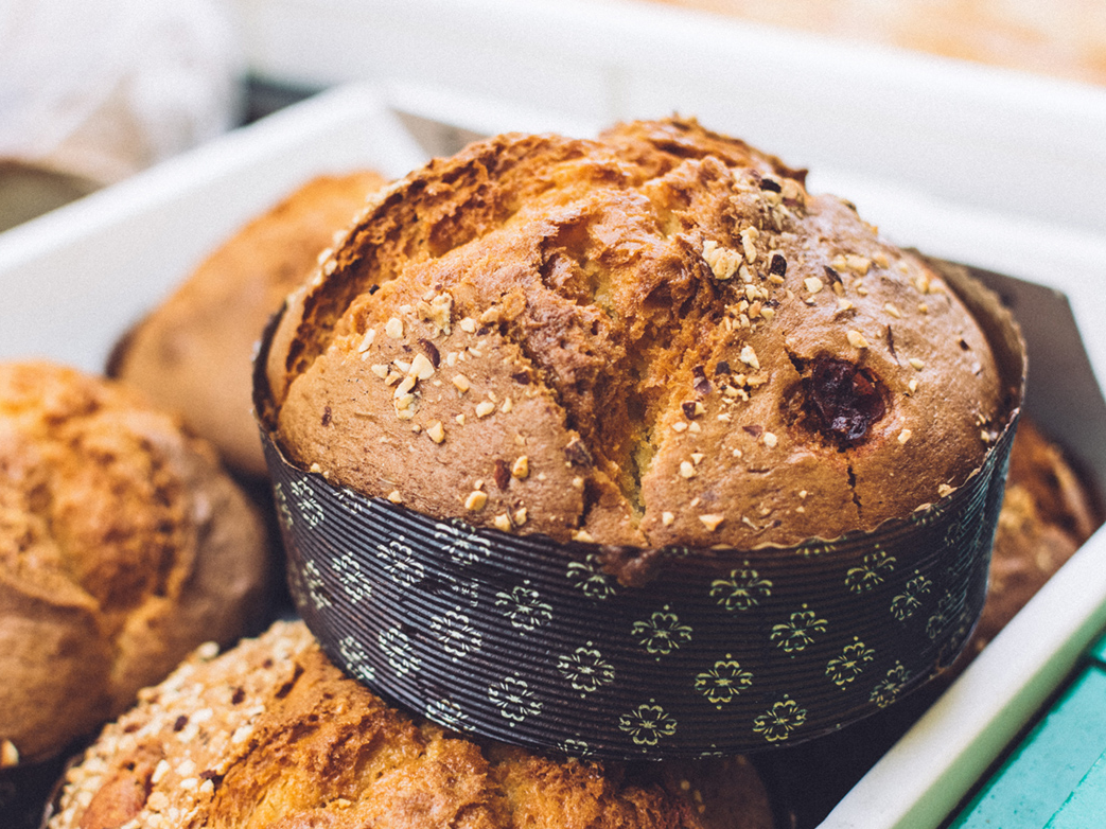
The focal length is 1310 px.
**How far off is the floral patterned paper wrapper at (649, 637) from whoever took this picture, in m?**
About 0.295 metres from the camera.

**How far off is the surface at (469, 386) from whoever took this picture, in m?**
About 0.300 metres from the camera.

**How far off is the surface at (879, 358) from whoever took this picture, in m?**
About 0.307 metres from the camera.

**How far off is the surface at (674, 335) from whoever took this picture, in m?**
About 0.308 metres from the camera.

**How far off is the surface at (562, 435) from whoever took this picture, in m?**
About 0.294 metres from the camera.

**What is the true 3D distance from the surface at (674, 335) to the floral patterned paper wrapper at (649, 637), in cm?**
Roughly 7.1 centimetres in a straight line.

